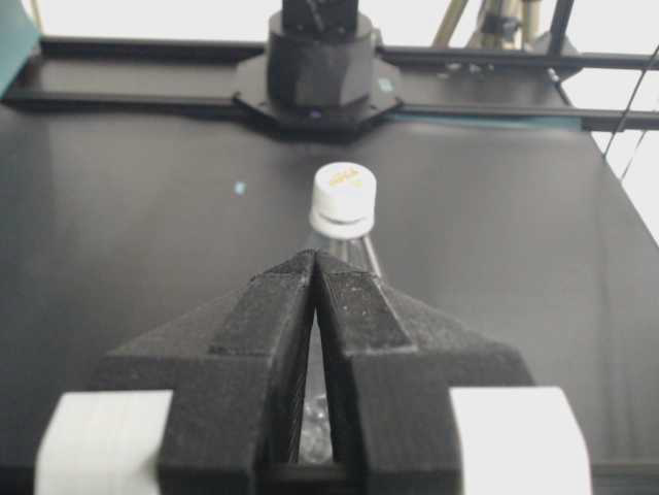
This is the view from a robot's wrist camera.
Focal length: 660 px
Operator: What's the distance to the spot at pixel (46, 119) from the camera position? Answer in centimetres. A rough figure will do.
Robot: 76
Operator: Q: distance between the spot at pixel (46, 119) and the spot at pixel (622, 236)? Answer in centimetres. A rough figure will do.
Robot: 63
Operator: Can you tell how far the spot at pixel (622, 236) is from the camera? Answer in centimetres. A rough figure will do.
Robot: 59
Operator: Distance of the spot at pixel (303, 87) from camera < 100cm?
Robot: yes
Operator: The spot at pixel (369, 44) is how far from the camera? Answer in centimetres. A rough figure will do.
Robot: 72
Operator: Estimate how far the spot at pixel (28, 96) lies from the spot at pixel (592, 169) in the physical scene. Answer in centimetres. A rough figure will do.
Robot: 65
